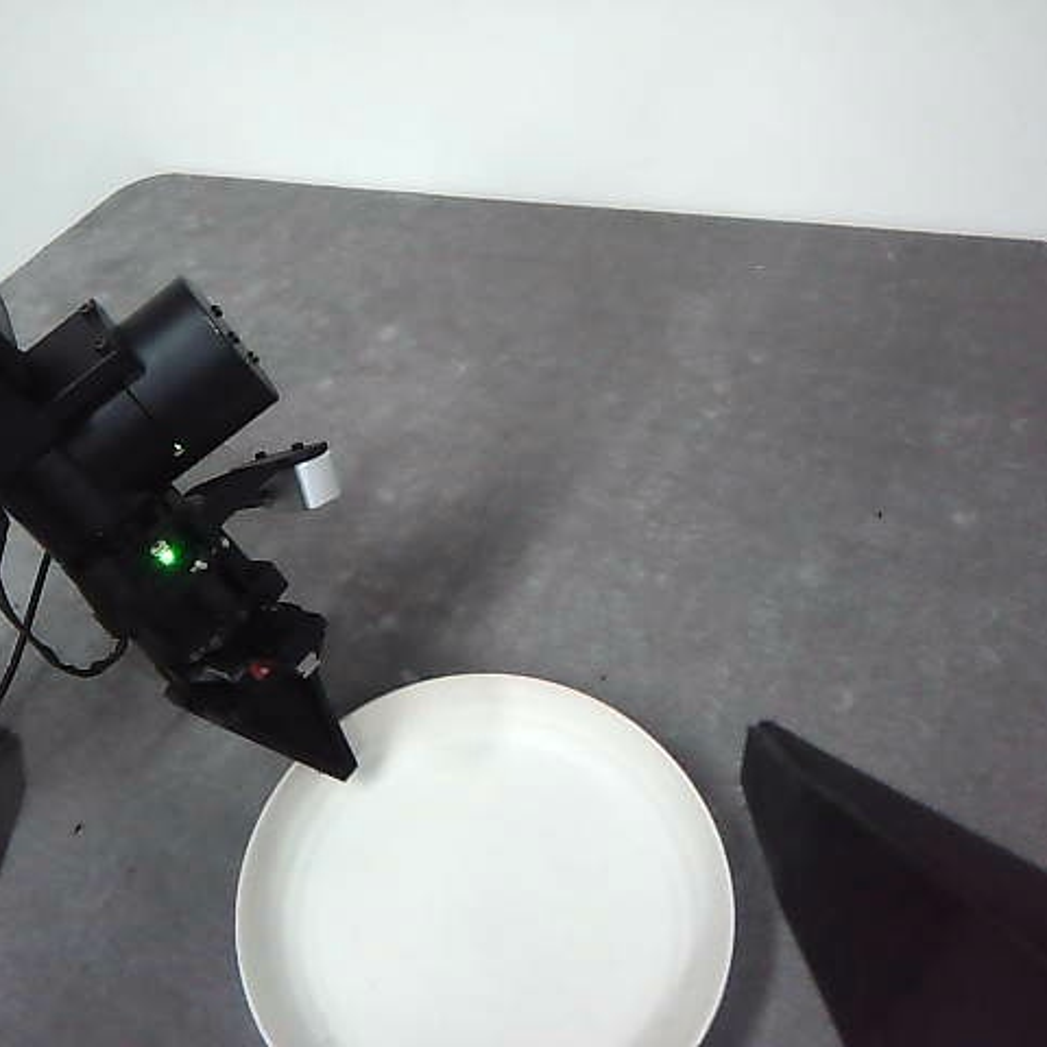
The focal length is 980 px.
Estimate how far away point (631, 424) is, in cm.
62.7
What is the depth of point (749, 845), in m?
0.434
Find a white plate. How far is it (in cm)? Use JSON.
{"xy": [511, 882], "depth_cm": 43.9}
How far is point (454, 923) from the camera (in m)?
0.429
